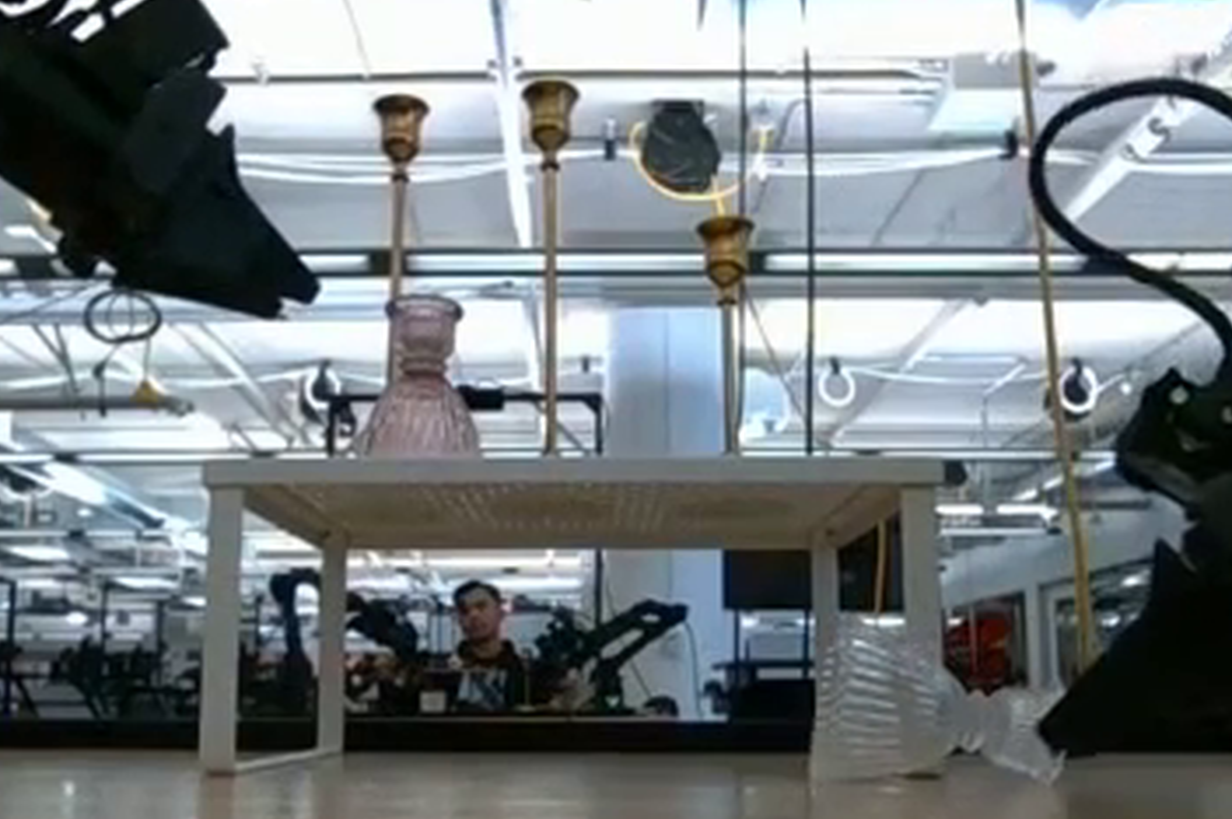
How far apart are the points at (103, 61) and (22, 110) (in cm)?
3.8
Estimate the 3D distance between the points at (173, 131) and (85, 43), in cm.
8.5
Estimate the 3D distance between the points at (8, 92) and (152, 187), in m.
0.09
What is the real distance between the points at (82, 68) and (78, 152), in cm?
3.5
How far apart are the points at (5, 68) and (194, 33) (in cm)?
7.8
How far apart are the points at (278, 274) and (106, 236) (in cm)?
9.8
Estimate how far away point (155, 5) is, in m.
0.47
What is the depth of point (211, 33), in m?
0.48
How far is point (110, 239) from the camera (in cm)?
52.9
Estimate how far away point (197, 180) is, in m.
0.45
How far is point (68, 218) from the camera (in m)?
0.48
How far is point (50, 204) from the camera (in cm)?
47.8
